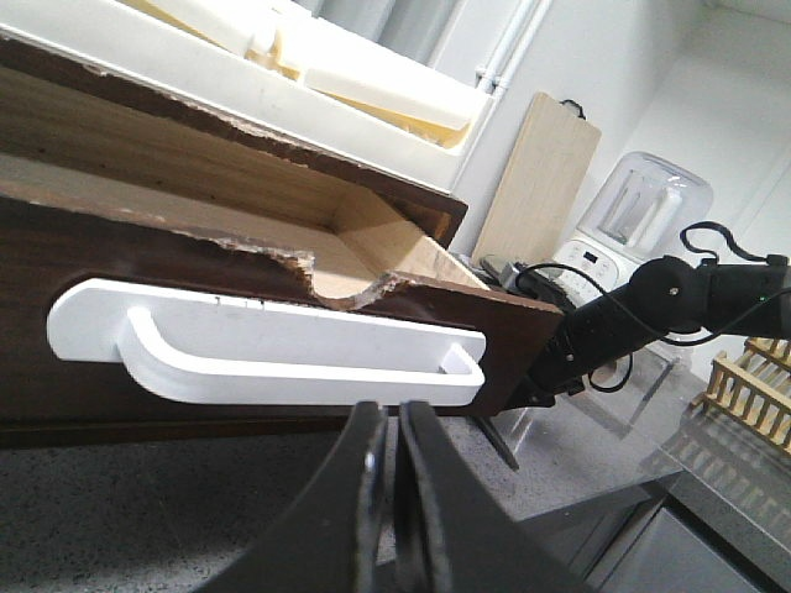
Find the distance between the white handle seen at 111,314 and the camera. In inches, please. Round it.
It's about 8 in away.

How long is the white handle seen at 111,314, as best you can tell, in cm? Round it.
Somewhere around 18 cm.

